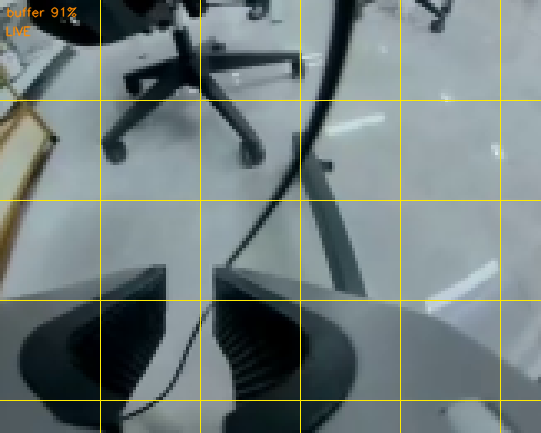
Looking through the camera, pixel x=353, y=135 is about 572 millimetres away.
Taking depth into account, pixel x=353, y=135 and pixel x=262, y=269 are 376 millimetres apart.
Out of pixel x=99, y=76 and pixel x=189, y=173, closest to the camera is pixel x=189, y=173.
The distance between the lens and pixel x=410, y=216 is 470 millimetres.
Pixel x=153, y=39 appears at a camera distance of 999 millimetres.
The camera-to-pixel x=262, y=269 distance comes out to 429 millimetres.
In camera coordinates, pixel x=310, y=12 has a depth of 1007 millimetres.
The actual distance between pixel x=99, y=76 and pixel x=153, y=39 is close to 430 millimetres.
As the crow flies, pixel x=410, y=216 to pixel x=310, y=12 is 1169 millimetres.
